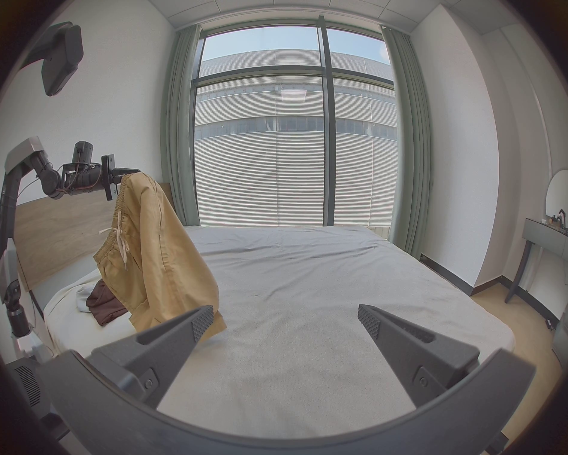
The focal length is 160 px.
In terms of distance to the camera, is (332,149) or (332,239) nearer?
(332,239)

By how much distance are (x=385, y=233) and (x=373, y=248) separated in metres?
0.794

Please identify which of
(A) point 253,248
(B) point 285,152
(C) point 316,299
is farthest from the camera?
(B) point 285,152

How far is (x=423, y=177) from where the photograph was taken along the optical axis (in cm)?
118.4

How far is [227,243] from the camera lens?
106.2 centimetres

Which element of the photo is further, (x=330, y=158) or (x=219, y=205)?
(x=219, y=205)

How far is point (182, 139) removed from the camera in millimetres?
1239

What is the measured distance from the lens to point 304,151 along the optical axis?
145.6 centimetres

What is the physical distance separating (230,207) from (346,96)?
5.412 ft

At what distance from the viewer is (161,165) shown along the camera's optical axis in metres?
1.333

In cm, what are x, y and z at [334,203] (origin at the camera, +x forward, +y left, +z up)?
(145.9, -49.1, 23.1)

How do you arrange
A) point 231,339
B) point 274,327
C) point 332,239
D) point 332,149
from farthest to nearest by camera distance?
point 332,149 > point 332,239 > point 274,327 > point 231,339

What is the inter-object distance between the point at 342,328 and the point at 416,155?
1684mm

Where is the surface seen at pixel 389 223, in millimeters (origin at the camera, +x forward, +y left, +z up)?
(1481, -1133, 48)

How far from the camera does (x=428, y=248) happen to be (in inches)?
49.36

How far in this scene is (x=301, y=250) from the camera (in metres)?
0.936

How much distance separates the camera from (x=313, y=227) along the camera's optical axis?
1403mm

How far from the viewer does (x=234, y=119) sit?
1368 millimetres

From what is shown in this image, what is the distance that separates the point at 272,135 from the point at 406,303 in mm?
1631

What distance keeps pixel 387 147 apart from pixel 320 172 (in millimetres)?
757

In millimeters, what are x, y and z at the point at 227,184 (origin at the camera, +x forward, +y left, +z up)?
(1531, 584, 438)

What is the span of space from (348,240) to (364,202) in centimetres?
61.3

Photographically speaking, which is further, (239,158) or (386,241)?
(239,158)
